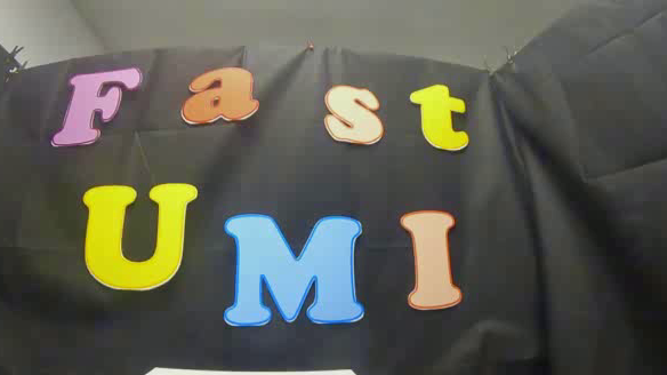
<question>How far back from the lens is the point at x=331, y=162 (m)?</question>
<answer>1.02 m</answer>
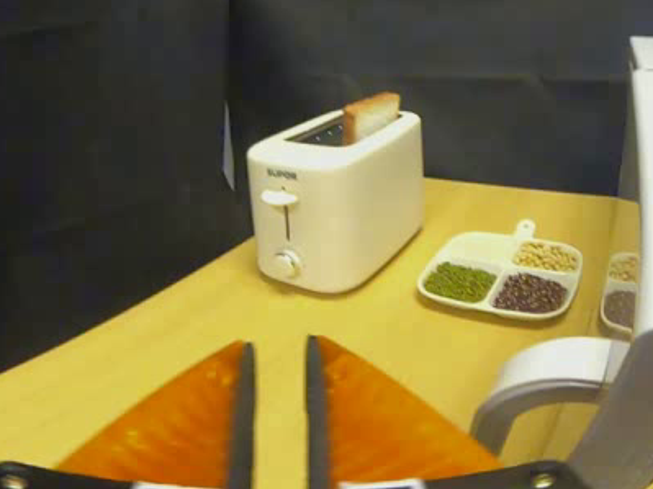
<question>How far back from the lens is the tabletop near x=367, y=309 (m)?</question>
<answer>0.51 m</answer>
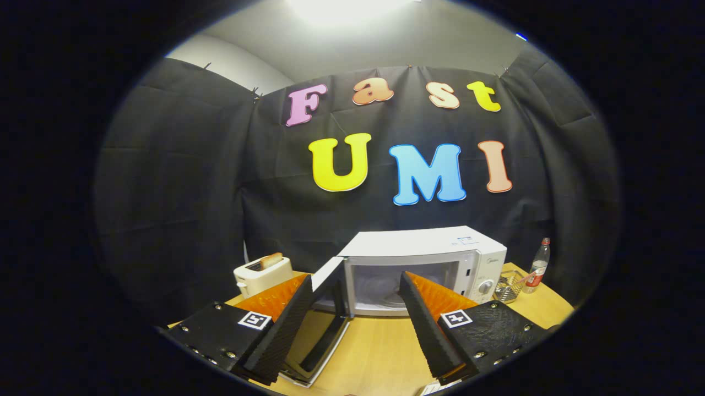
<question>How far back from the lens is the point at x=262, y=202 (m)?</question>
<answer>0.87 m</answer>
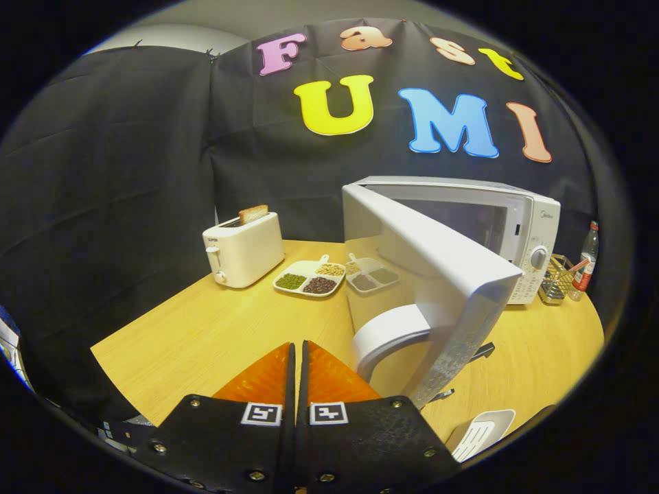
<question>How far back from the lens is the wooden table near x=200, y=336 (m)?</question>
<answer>0.33 m</answer>
